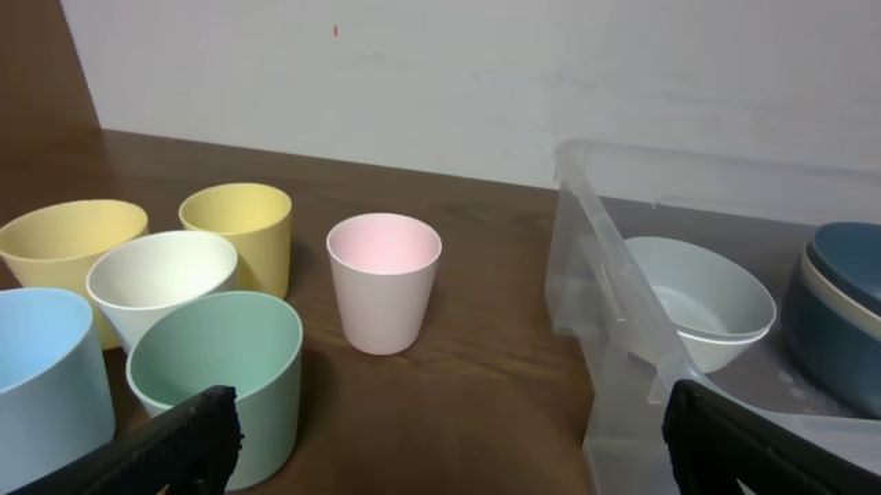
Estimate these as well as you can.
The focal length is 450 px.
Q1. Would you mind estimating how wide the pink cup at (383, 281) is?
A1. 6.6cm

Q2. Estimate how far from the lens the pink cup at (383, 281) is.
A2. 27.8cm

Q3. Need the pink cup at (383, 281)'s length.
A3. 10.4cm

